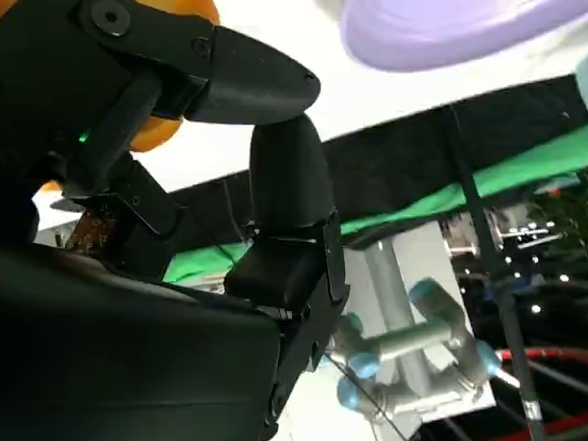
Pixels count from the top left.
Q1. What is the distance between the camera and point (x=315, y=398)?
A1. around 1.65 metres

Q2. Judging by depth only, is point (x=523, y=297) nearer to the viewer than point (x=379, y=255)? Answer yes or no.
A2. no

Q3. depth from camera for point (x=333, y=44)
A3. around 0.27 metres

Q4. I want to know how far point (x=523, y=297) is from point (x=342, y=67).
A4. around 5.68 metres

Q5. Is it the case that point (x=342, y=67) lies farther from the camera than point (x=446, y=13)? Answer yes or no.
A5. yes

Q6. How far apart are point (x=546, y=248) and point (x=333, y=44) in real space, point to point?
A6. around 5.20 metres

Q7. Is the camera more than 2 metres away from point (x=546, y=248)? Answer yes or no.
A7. yes

